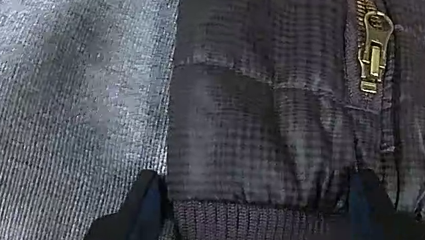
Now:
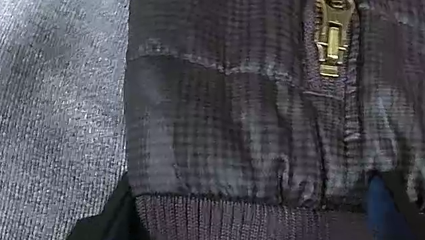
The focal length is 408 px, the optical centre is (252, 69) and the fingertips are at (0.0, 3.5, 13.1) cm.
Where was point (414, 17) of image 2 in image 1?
out of view
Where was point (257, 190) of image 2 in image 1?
[301, 200]
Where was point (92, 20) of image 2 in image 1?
[135, 15]
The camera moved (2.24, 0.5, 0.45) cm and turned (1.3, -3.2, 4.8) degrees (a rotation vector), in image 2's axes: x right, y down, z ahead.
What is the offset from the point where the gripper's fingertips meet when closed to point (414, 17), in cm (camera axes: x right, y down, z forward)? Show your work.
Match in image 1: out of view, so can't triangulate
Depth ~ 14.2 cm
Right of the camera ~ 6.0 cm
Down from the camera ~ -1.9 cm
From the fingertips = (right, down, depth) - fingertips = (6.0, -1.9, 14.2) - (0.0, 3.5, 13.1) = (6.0, -5.4, 1.1) cm
If I closed now, would that point be between the fingertips? no
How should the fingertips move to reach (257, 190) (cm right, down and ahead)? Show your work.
Match in image 1: (301, 200)
Lens distortion: small
Without the rotation = (301, 200) rotated by (-1.3, 3.2, -4.8) degrees = (336, 206)
Parallax in x = 336 - 257 = 79 px
Pixels from centre = 336 - 252 = 84 px
Depth = (focal length * move right - pixels from centre * move ahead) / parallax = (408 * 2.24 - 84 * 0.45) / 79 = (913.92 - 37.8) / 79 = 876.12 / 79 = 11.1 cm
Right of the camera = (x - centre x) * depth / focal length = (257 - 252) * 11.1 / 408 = 0.1 cm
Down from the camera = (y - centre y) * depth / focal length = (190 - 69) * 11.1 / 408 = 3.3 cm
From the fingertips = (right, down, depth) - fingertips = (0.1, 3.3, 11.1) - (0.0, 3.5, 13.1) = (0.1, -0.2, -2.0) cm
If I closed now, would that point be between the fingertips? yes
